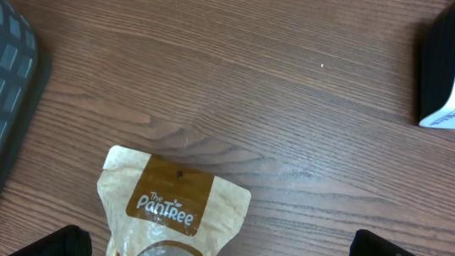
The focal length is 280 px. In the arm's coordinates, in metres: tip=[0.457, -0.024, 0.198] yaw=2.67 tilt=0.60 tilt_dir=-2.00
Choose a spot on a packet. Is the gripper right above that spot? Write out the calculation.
Packet: pixel (176, 208)
Where the gripper would land: (221, 205)
Gap right in the image ≈ -0.041 m
Gap up in the image ≈ -0.003 m
Image right, in the arm's axes = (cos(yaw), sin(yaw)) = (cos(2.67), sin(2.67)) = (-0.891, 0.454)
Image up, in the arm's axes = (-sin(yaw), cos(yaw)) = (-0.454, -0.891)
Move = gap right × image right + gap up × image up = -0.041 × (-0.891, 0.454) + (-0.003) × (-0.454, -0.891) = (0.038, -0.016) m
Target = tip + move = (0.457, -0.024) + (0.038, -0.016) = (0.495, -0.040) m
Distance to move = √(0.038² + (-0.016)²) = 0.041 m
Lined up (within 0.02 m)? 0.041 ≥ 0.02, so no
